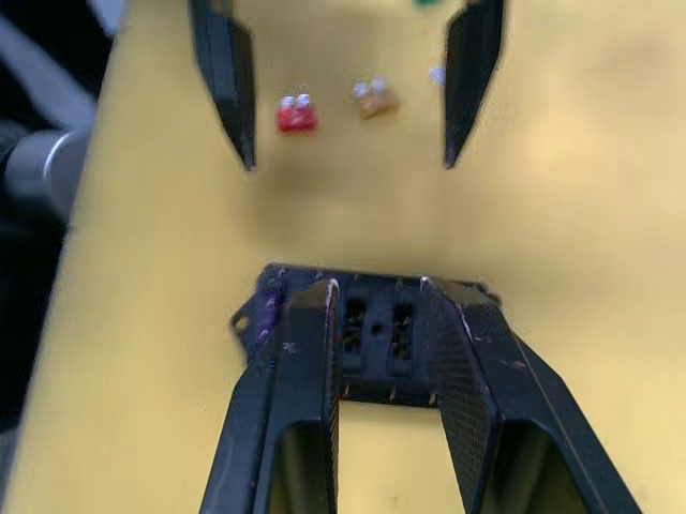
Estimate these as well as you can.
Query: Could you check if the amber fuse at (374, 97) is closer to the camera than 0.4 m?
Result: Yes
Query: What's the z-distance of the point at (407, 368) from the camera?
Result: 13.9 cm
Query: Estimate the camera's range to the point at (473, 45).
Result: 13.5 cm
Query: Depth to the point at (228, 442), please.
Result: 5.8 cm
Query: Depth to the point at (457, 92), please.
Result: 14.0 cm
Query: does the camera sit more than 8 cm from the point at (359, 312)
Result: Yes
